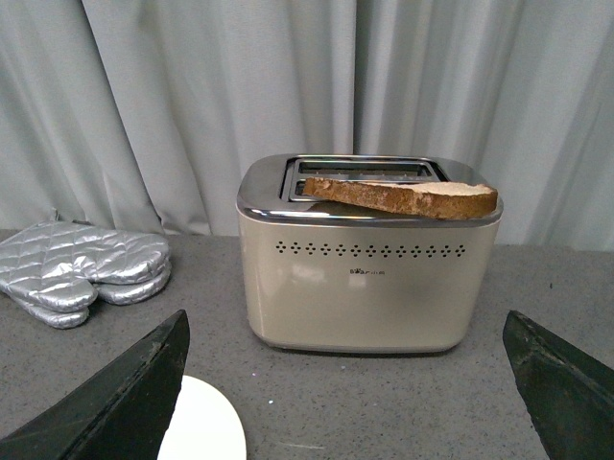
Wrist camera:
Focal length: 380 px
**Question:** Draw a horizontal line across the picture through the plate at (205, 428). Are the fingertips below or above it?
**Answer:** The fingertips appear above the plate at (205, 428) in the picture.

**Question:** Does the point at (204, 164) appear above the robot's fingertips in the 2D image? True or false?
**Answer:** True.

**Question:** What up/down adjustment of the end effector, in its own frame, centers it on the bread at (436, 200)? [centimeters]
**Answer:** Move 3.7 cm down.

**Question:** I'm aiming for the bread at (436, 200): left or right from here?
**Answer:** From what I can see, right.

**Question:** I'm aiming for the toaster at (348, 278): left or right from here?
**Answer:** From what I can see, right.

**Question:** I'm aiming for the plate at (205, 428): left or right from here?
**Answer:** From what I can see, left.

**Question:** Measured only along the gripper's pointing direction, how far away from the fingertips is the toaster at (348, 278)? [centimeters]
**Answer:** Still 21.1 cm.

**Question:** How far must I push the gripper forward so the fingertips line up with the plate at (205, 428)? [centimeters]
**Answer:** About 13.2 cm.

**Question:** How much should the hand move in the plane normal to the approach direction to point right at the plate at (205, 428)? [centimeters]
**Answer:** It's 10.0 cm left and 25.4 cm down.

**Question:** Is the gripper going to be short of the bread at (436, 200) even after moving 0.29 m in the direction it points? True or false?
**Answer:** False

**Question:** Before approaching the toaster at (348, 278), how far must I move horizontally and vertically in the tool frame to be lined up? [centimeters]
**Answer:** It's 2.9 cm right and 14.3 cm down.

